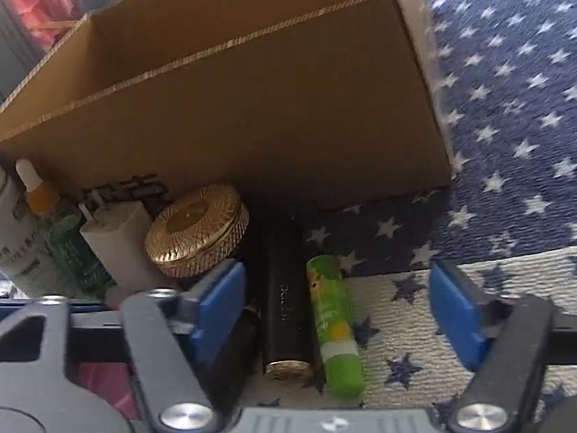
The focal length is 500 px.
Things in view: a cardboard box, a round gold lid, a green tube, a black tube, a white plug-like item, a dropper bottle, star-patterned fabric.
> What's the distance from my viewpoint to the open cardboard box at pixel x=261, y=105 (inches)? Round it.
10 inches
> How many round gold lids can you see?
There is one round gold lid.
> Along the viewing direction, how far away is the black tube at pixel x=285, y=299 (inches)? Round it.
9 inches
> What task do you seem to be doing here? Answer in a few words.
Possibly picking up small items
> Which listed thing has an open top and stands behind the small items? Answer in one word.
Box
